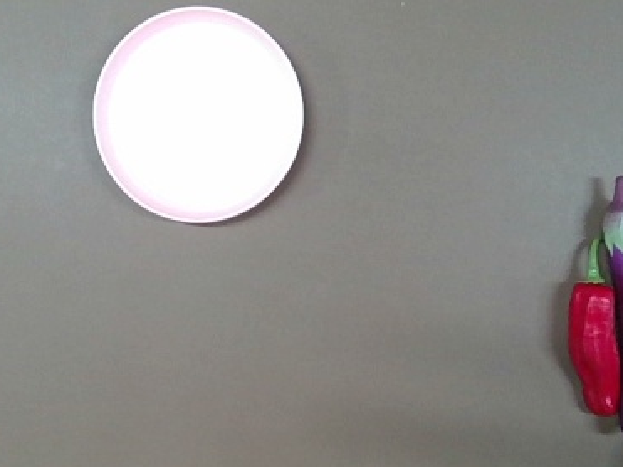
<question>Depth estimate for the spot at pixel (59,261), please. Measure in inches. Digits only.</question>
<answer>25.0</answer>
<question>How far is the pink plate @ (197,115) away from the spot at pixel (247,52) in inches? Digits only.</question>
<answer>2.9</answer>
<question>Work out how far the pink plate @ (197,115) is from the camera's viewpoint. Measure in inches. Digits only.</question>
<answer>24.9</answer>
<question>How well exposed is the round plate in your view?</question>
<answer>It is overexposed, with its middle washed out to plain white.</answer>
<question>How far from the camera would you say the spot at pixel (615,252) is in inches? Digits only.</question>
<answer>24.6</answer>
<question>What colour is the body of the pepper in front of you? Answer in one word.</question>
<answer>Red</answer>
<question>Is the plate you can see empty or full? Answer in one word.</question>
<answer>Empty</answer>
